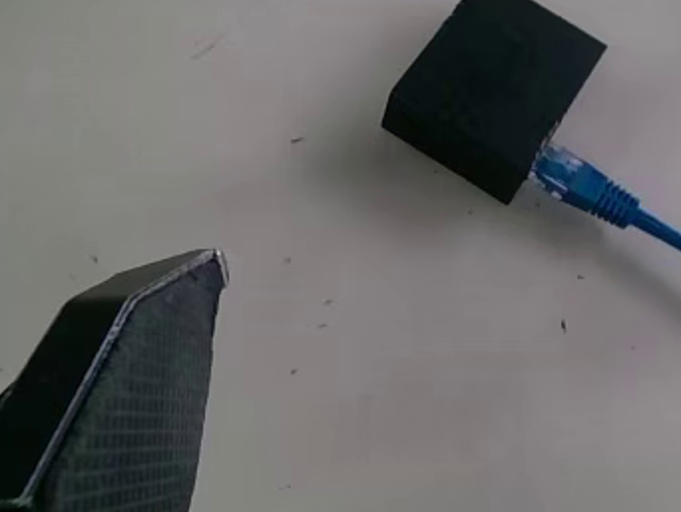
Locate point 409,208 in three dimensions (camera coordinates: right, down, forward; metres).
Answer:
(0.018, -0.013, 0.207)

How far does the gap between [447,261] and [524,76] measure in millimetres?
57

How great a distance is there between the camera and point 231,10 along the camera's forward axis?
0.735 feet

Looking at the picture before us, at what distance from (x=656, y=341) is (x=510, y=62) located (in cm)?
8.5

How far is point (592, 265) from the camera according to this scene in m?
0.204

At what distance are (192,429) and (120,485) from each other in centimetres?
1.9

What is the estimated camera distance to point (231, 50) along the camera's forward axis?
21.9 centimetres

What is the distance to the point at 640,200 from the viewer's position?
215 millimetres

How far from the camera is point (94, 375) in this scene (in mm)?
69

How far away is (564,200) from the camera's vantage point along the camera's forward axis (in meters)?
0.207

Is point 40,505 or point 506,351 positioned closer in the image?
point 40,505

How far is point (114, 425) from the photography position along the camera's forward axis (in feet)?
0.230

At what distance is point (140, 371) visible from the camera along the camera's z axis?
7.6 centimetres

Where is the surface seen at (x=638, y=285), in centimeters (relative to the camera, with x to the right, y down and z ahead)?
(7.9, 0.8, 20.3)

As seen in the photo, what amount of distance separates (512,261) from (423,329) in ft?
0.102

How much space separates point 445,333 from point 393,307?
0.014 metres

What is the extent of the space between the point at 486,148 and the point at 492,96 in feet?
0.053

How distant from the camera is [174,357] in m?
0.084

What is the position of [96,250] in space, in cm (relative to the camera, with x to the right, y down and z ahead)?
(-5.7, -0.2, 19.3)

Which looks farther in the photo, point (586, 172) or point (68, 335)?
point (586, 172)

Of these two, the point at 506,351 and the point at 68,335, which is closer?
the point at 68,335
